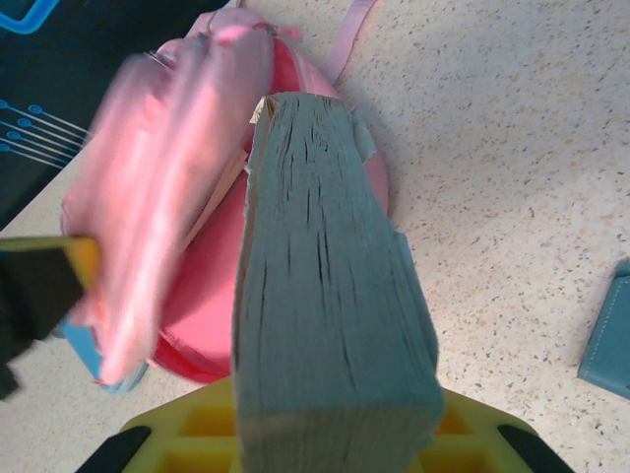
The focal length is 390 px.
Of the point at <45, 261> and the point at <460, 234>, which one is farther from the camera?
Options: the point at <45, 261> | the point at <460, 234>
the point at <460, 234>
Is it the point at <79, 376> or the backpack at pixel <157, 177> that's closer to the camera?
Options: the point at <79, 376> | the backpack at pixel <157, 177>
the backpack at pixel <157, 177>
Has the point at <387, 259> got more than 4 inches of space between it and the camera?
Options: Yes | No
No
